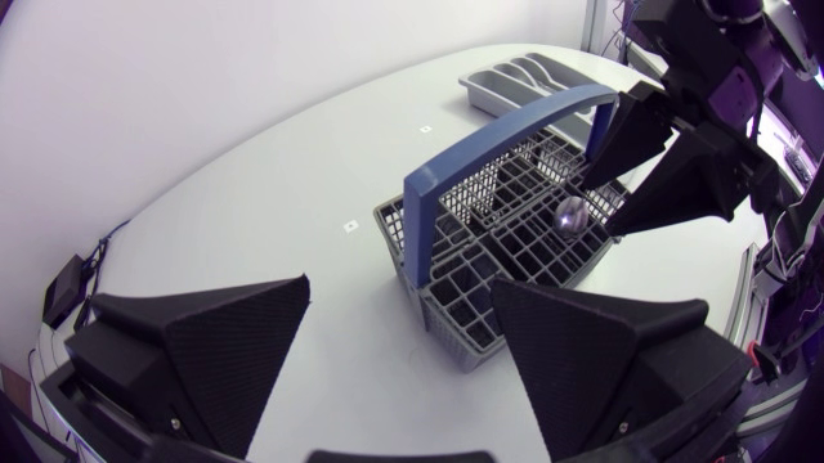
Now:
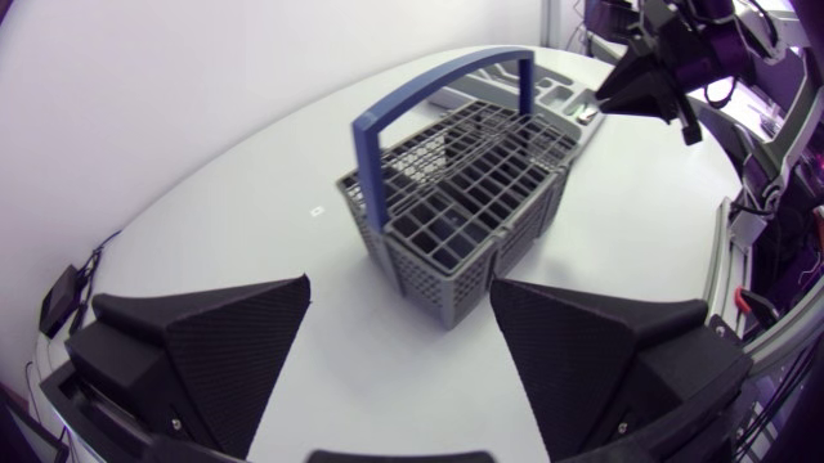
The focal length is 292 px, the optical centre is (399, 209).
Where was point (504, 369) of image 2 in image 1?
[520, 412]
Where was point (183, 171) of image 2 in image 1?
[198, 155]
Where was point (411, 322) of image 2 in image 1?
[435, 358]
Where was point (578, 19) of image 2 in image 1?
[618, 25]
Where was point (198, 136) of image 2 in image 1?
[216, 120]
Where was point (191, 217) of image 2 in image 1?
[204, 210]
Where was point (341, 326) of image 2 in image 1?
[362, 354]
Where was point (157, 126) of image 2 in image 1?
[172, 108]
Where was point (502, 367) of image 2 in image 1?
[519, 410]
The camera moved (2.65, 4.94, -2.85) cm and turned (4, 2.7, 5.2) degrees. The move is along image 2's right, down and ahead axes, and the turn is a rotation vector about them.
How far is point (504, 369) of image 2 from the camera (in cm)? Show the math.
Match in image 1: (520, 412)
Lens distortion: too large to triangulate
Depth by eye ~ 23.8 cm
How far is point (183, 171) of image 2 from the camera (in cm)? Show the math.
Match in image 1: (198, 155)
Lens distortion: too large to triangulate
Depth by eye ~ 56.9 cm
